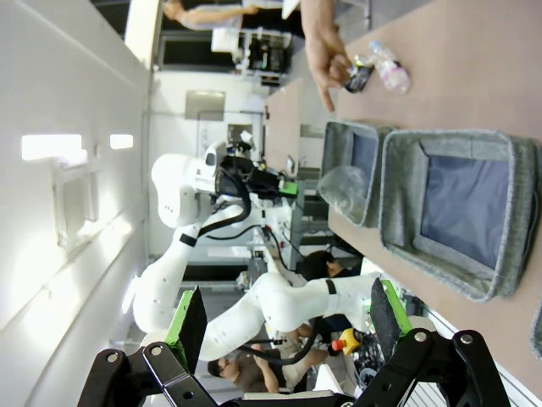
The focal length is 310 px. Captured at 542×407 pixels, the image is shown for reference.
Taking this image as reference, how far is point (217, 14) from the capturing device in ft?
8.057

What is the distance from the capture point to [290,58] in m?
4.477

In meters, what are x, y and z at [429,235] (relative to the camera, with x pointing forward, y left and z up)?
(0.526, -0.300, -0.044)

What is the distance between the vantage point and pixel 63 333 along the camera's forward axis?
2068 millimetres

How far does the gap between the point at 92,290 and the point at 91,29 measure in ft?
8.928

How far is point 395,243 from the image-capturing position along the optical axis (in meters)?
0.562

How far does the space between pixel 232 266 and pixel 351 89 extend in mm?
4512

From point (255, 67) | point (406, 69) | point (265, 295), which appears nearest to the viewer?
point (406, 69)

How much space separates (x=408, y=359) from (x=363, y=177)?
729mm

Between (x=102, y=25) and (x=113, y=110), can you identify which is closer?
(x=102, y=25)

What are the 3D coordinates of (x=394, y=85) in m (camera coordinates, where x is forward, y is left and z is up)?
(0.578, -0.262, 0.266)

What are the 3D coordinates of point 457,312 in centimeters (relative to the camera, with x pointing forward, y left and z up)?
(44.2, -32.2, -17.3)

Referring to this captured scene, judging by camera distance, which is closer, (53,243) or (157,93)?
(53,243)

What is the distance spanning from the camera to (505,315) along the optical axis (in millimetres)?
338

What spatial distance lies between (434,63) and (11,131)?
2215 mm

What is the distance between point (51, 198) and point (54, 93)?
33.89 inches

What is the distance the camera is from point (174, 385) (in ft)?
0.274

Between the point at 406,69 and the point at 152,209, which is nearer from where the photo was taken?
the point at 406,69

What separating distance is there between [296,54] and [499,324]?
455.7 cm

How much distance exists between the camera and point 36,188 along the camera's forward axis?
182.3 centimetres

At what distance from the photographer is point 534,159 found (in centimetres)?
27.7

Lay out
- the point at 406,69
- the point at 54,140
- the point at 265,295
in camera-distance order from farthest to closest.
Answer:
1. the point at 54,140
2. the point at 265,295
3. the point at 406,69

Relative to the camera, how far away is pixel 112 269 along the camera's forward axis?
350.2 cm
